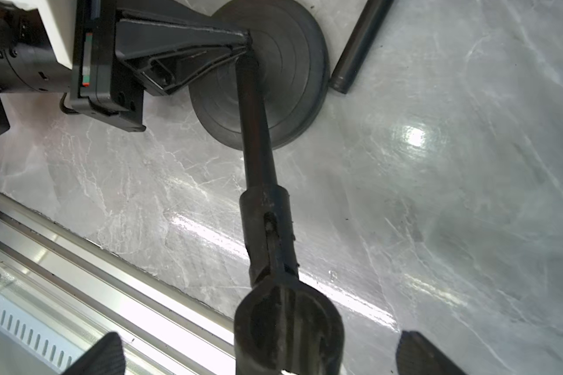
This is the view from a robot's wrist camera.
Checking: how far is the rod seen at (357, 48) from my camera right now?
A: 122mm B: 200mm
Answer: B
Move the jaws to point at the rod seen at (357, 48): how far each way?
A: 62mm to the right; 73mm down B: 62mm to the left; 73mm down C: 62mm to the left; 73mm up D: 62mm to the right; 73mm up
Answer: D
